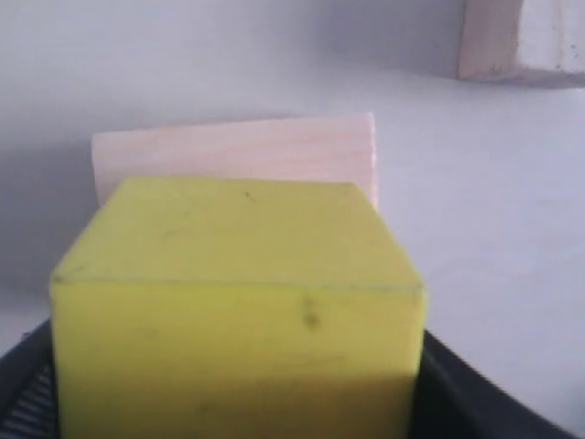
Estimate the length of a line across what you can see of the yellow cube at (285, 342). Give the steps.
Real size ≈ 5.2 cm
Opposite edges: (55, 342), (420, 342)
Size in pixels = 420 − 55 = 365 px
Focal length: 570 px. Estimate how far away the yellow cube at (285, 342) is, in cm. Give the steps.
Depth = focal length × real size ÷ size in pixels = 570 × 5.2 ÷ 365 = 8.1 cm
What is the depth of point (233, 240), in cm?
9.2
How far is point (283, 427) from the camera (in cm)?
8.4
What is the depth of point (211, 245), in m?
0.090
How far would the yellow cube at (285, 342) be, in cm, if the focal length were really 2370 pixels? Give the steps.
Depth = focal length × real size ÷ size in pixels = 2370 × 5.2 ÷ 365 = 33.8 cm
